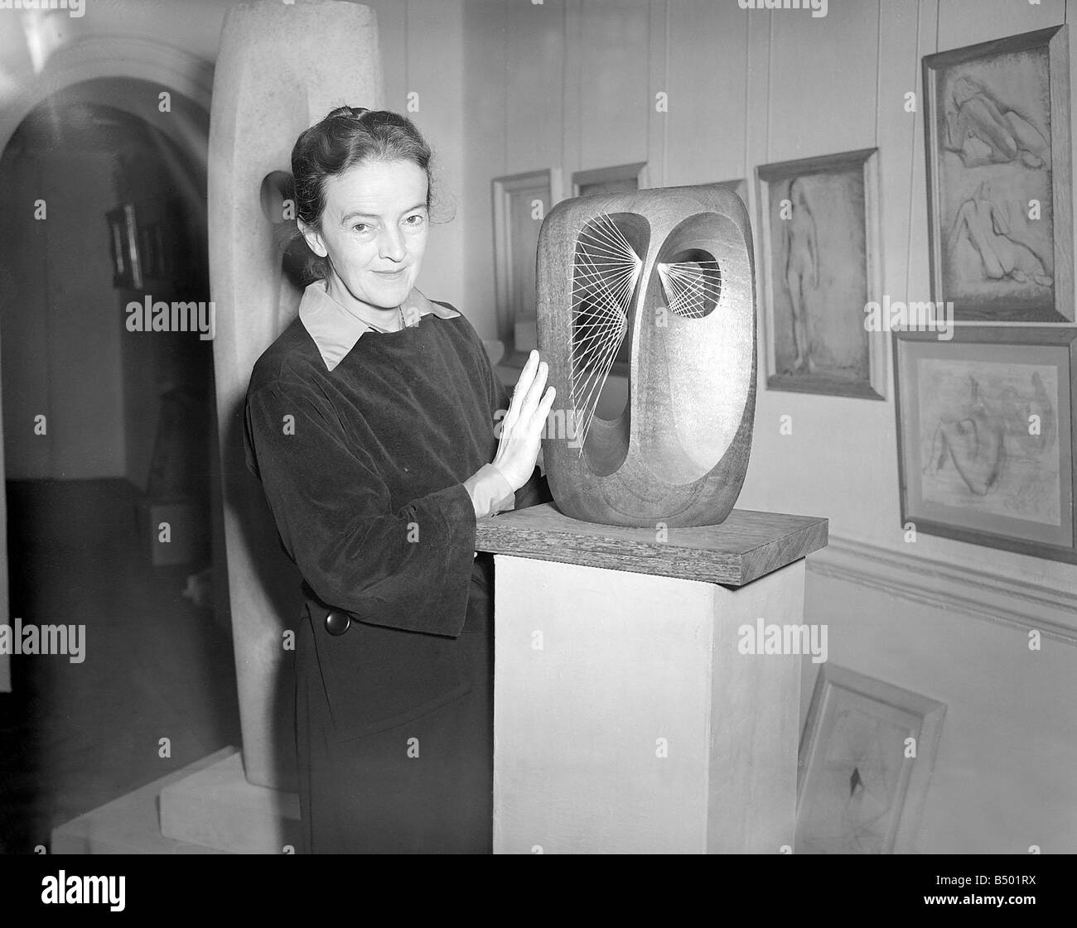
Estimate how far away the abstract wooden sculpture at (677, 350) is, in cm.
121.9
